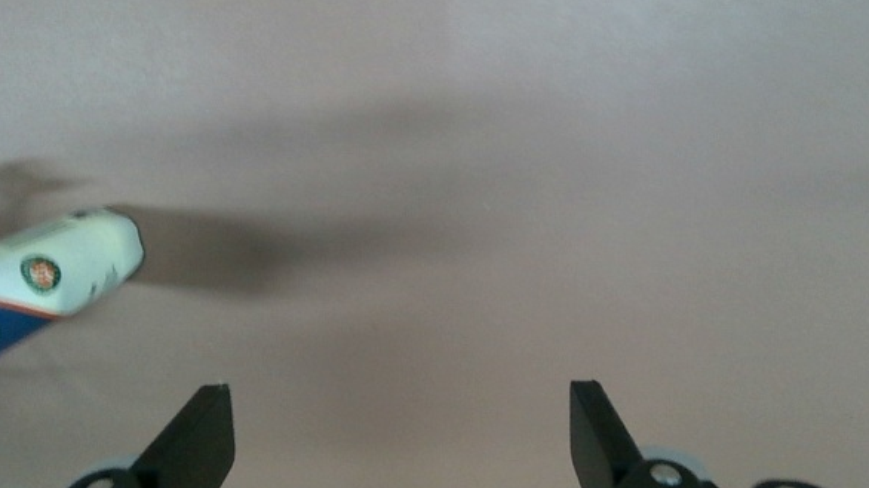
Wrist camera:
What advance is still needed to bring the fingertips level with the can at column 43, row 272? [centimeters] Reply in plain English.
Counting only the direction the gripper points, the can at column 43, row 272 is ahead of the jaw tips by 24.1 centimetres.
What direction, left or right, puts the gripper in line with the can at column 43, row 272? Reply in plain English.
The can at column 43, row 272 is positioned to the gripper's left.
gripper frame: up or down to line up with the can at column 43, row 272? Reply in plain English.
In the gripper frame, pointing straight at the can at column 43, row 272 requires the gripper to move down.
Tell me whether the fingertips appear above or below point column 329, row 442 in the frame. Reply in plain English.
The fingertips appear above point column 329, row 442 in the frame.
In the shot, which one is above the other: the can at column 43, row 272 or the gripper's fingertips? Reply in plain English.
In the shot, the can at column 43, row 272 is above the gripper's fingertips.
